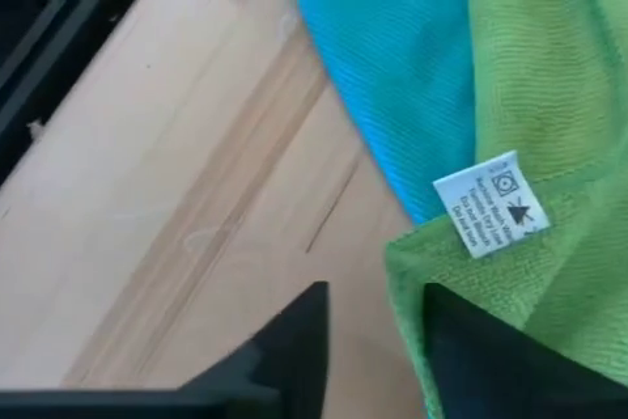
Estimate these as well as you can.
Q: To be placed on the small white tag near (488, 197), does the lime green towel near (619, 80) have to go down or up in the frame?
Options: up | down
A: down
Q: Horizontally in the photo, is the path from the small white tag near (488, 197) to the lime green towel near (619, 80) to the right or to the left?
Options: right | left
A: right
Q: Robot gripper fingers open to 4 centimetres: is the small white tag near (488, 197) narrow enough to fit between them?
Options: Yes | No
A: Yes
